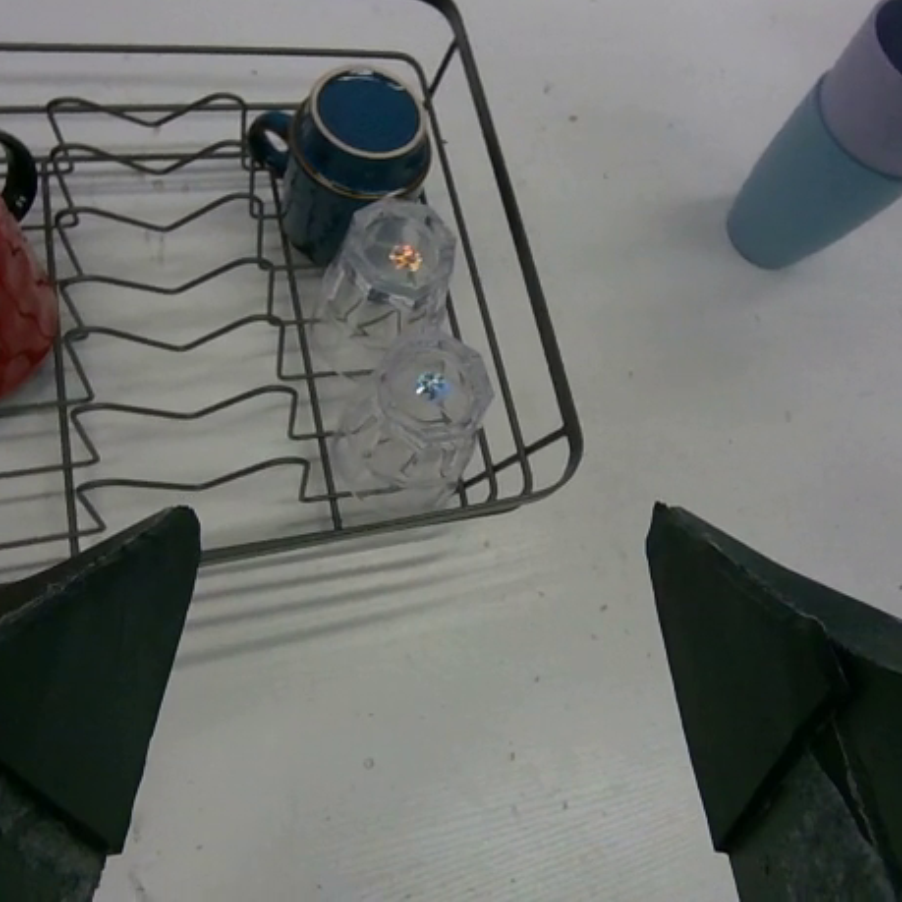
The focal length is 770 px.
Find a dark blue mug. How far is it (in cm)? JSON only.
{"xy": [352, 146], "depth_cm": 31.7}
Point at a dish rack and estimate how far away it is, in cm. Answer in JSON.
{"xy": [181, 392], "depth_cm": 36.8}
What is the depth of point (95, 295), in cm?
37.5
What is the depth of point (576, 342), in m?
0.431
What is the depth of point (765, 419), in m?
0.445
